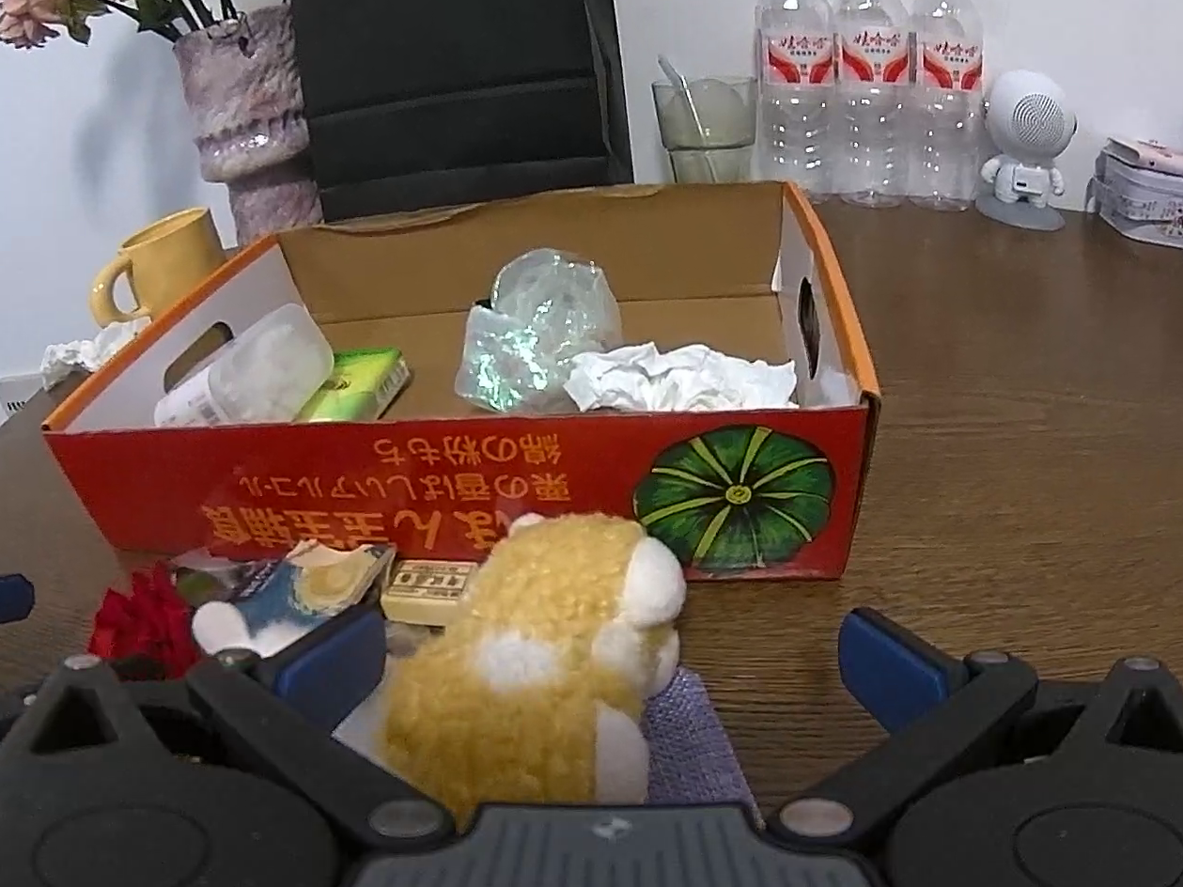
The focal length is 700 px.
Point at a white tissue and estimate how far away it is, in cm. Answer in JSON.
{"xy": [630, 378], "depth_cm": 27.5}
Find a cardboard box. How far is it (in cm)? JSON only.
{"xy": [730, 268], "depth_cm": 39.4}
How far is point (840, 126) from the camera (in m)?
0.510
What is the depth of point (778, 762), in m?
0.176
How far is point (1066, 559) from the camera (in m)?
0.217
